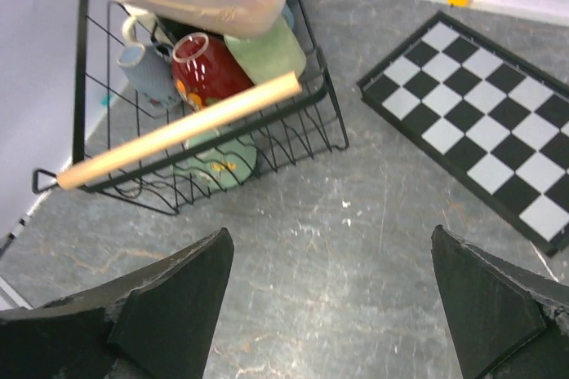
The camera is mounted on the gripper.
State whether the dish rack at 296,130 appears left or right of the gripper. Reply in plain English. The dish rack at 296,130 lies to the gripper's left.
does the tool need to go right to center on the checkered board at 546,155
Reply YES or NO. YES
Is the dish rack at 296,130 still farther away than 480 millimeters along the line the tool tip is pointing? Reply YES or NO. NO
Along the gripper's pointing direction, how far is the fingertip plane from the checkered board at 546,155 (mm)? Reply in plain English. To be level with the checkered board at 546,155, the gripper must still advance 195 millimeters.
